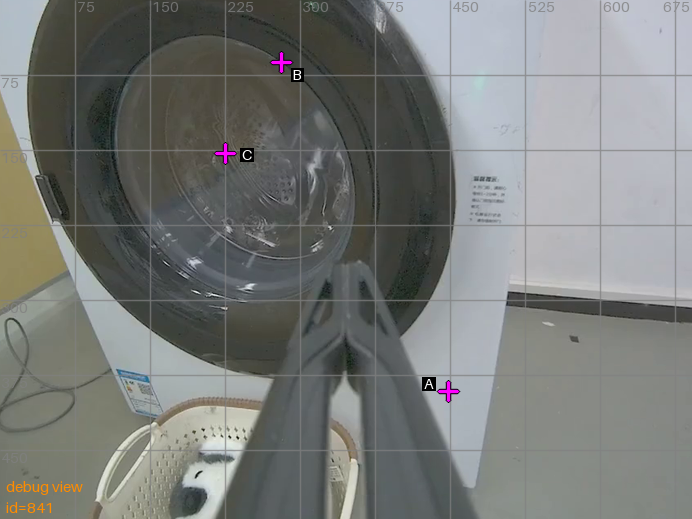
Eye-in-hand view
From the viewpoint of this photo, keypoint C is four hundred seventy-five millimetres away.
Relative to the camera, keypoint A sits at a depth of five hundred millimetres.
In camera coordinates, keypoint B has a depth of three hundred fifty millimetres.
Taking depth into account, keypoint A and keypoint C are four hundred millimetres apart.
